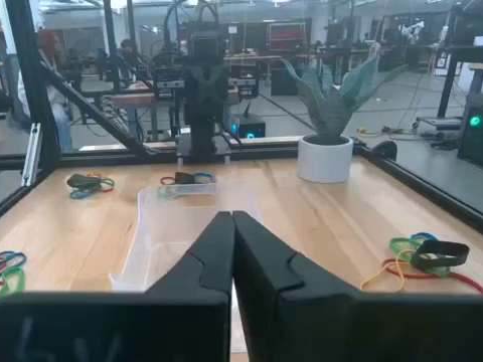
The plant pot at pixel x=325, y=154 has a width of 10 centimeters.
